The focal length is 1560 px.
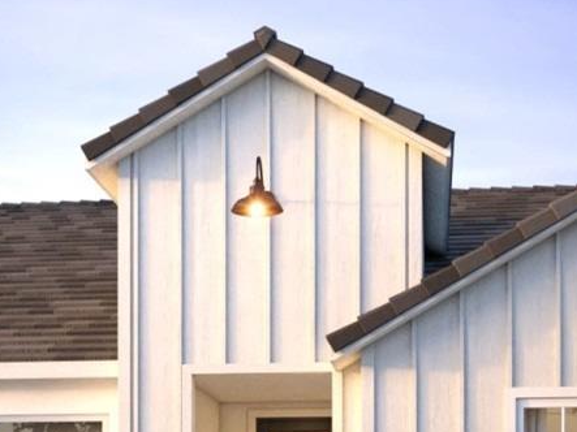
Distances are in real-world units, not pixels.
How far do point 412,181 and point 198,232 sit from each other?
1.88 metres

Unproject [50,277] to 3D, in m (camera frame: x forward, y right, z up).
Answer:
(15.98, -2.45, -0.64)

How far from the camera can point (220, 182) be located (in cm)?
1349

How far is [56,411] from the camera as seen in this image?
1427 cm

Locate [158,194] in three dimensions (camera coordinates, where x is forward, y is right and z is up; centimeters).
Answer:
(1355, -113, 19)

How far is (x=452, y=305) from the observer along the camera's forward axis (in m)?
12.3

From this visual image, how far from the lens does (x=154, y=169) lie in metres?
13.6

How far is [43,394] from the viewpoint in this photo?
14.3 metres

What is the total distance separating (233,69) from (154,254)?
1.74 metres

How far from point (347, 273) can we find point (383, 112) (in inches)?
55.3

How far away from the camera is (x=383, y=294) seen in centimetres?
1330

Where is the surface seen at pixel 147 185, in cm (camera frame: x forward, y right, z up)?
(1356, -122, 27)

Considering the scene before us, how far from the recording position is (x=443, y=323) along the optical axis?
12.3 metres

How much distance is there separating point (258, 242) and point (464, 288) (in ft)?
6.66

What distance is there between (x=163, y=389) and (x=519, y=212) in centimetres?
511

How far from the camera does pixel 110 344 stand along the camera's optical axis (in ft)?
46.7

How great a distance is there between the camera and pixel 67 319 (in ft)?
48.8

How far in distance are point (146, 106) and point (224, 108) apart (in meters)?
0.67
